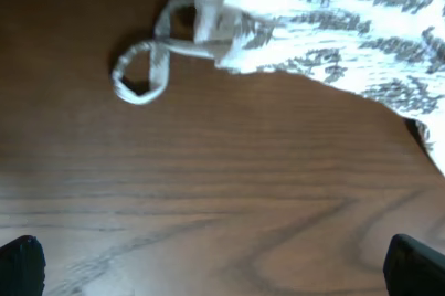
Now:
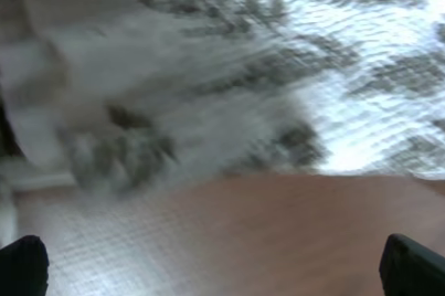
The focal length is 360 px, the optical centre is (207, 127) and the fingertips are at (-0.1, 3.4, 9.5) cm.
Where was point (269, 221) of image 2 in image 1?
[296, 136]
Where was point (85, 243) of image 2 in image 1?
[198, 105]
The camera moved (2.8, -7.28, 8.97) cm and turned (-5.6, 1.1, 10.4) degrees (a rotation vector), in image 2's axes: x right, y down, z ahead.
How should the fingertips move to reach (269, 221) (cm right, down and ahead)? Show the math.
Match in image 1: (296, 136)
Lens distortion: small
Without the rotation = (296, 136) rotated by (5.6, -1.1, -10.4) degrees = (286, 85)
Disparity in y = 85 - 221 = -136 px
Pixels from centre = 85 - 127 = -42 px
Depth = (focal length · move down - pixels from centre · move ahead) / disparity = (360 · (-7.28) - (-42) · 8.97) / (-136) = (-2620.8 - (-376.74)) / (-136) = -2244.06 / (-136) = 16.5 cm
Right of the camera = (x - centre x) · depth / focal length = (269 - 207) · 16.5 / 360 = 2.8 cm
Down from the camera = (y - centre y) · depth / focal length = (221 - 127) · 16.5 / 360 = 4.3 cm
From the fingertips = (right, down, depth) - fingertips = (2.8, 4.3, 16.5) - (-0.1, 3.4, 9.5) = (2.9, 0.9, 7.0) cm
Between the fingers? no
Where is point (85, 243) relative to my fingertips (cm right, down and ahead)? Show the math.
Match in image 1: (198, 105)
Lens distortion: small
Without the rotation = (198, 105) rotated by (5.6, -1.1, -10.4) degrees = (184, 72)
Disparity in y = 72 - 243 = -171 px
Pixels from centre = 72 - 127 = -55 px
Depth = (focal length · move down - pixels from centre · move ahead) / disparity = (360 · (-7.28) - (-55) · 8.97) / (-171) = (-2620.8 - (-493.35)) / (-171) = -2127.45 / (-171) = 12.4 cm
Right of the camera = (x - centre x) · depth / focal length = (85 - 207) · 12.4 / 360 = -4.2 cm
Down from the camera = (y - centre y) · depth / focal length = (243 - 127) · 12.4 / 360 = 4.0 cm
From the fingertips = (right, down, depth) - fingertips = (-4.2, 4.0, 12.4) - (-0.1, 3.4, 9.5) = (-4.1, 0.6, 2.9) cm
Between the fingers? no
